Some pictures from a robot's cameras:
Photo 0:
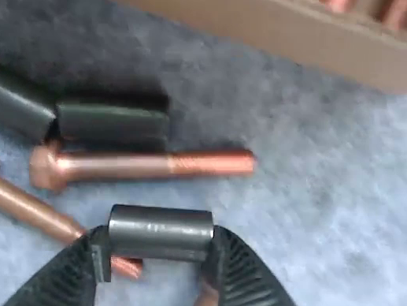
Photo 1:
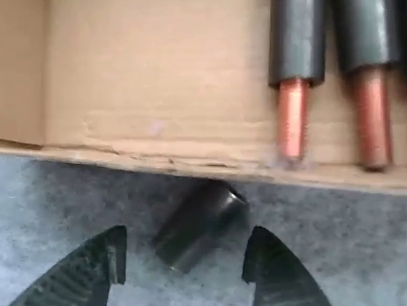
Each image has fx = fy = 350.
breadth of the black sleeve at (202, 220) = 2.1 cm
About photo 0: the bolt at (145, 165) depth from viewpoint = 12.0 cm
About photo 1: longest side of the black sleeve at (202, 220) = 4.0 cm
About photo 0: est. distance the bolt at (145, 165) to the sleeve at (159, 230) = 2.2 cm
